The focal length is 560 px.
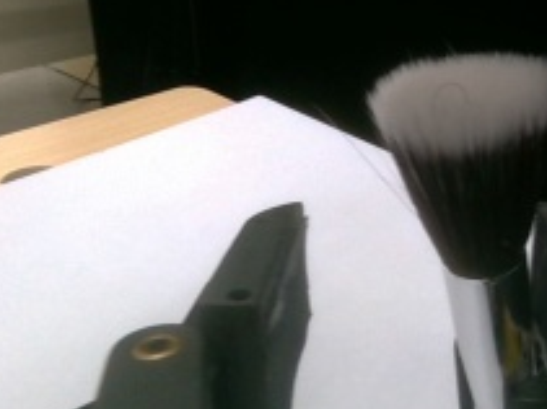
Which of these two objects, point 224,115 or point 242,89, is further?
point 242,89

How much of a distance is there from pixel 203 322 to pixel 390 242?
364 millimetres

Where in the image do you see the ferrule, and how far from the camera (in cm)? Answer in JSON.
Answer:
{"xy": [483, 342], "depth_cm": 9.3}

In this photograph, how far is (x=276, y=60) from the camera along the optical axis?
1315 mm

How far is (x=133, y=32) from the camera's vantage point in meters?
1.409

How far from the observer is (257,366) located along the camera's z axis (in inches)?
2.78

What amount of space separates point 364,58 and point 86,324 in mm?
917

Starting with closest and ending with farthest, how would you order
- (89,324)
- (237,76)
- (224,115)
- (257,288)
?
1. (257,288)
2. (89,324)
3. (224,115)
4. (237,76)

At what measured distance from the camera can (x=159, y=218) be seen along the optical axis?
420 mm

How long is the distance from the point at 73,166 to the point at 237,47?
0.999 meters

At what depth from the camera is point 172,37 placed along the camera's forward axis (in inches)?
58.03

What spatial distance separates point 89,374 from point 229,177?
0.216 meters

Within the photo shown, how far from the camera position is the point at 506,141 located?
7.3 centimetres

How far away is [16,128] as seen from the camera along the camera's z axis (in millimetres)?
1879

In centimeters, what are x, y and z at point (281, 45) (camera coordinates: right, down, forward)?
(2.1, -35.9, 128.6)

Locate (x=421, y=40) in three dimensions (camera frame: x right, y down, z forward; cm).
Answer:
(27.3, -30.5, 101.4)

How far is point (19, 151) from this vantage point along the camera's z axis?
0.523 meters

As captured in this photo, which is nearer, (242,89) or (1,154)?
(1,154)
